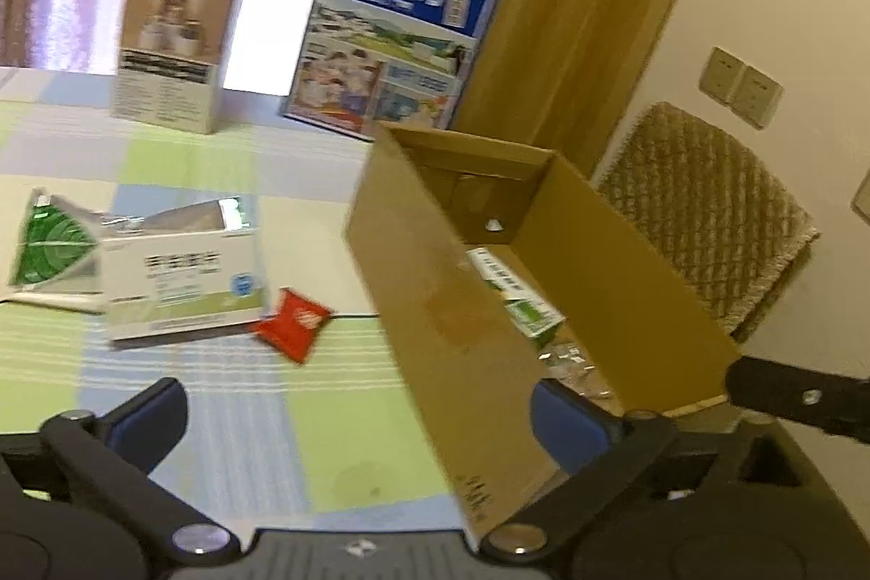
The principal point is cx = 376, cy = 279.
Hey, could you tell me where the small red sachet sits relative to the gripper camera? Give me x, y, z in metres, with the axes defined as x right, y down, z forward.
(-0.051, 0.053, 0.403)
